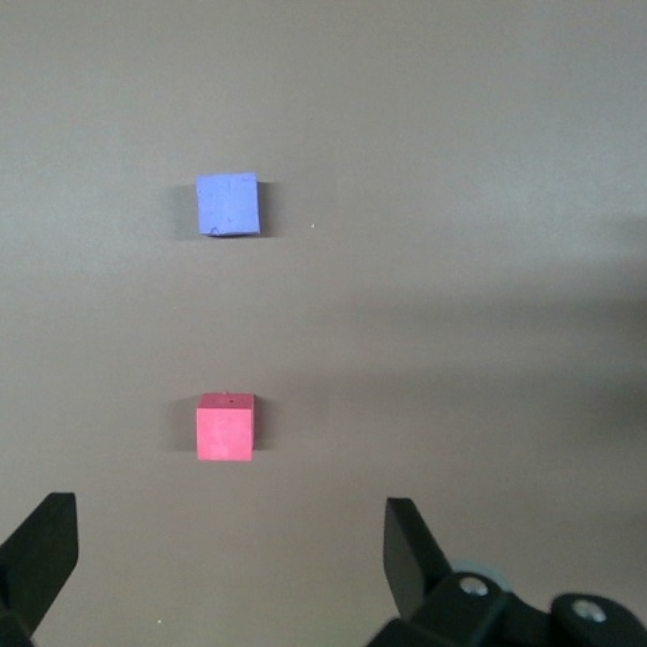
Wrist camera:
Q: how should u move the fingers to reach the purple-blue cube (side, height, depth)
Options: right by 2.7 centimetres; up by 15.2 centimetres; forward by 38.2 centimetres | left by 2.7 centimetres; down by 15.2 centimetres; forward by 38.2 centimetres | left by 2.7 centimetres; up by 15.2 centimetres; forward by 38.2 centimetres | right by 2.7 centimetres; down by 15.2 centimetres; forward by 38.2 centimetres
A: left by 2.7 centimetres; up by 15.2 centimetres; forward by 38.2 centimetres
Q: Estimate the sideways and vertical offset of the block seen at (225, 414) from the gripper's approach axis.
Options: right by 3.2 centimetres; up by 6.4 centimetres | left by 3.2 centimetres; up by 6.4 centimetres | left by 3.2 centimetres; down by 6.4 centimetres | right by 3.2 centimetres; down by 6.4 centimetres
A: left by 3.2 centimetres; down by 6.4 centimetres
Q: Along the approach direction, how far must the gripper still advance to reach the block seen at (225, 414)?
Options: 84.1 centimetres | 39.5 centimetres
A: 39.5 centimetres
